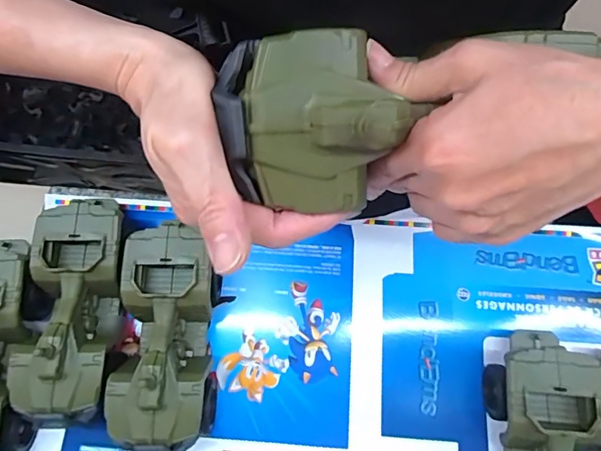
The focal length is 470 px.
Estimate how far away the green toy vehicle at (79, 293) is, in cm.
43.0
